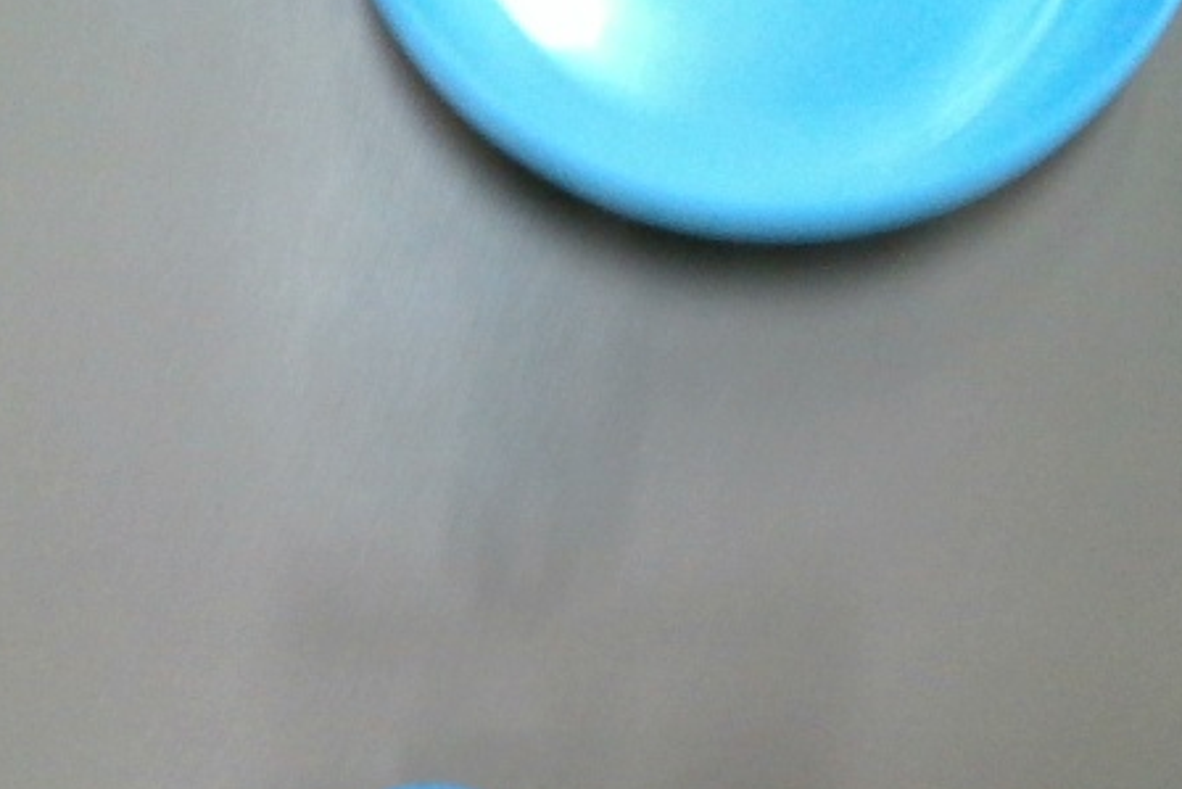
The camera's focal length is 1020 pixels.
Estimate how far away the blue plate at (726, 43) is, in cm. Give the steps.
Real size ≈ 15.9 cm
Edges: (404, 46), (1151, 46)
Size in pixels = 1151 - 404 = 747 px
Distance from the camera = focal length · real size / size in pixels = 1020 · 15.9 / 747 = 21.7 cm
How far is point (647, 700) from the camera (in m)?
0.241
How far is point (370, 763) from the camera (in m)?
0.242
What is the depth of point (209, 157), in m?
0.244
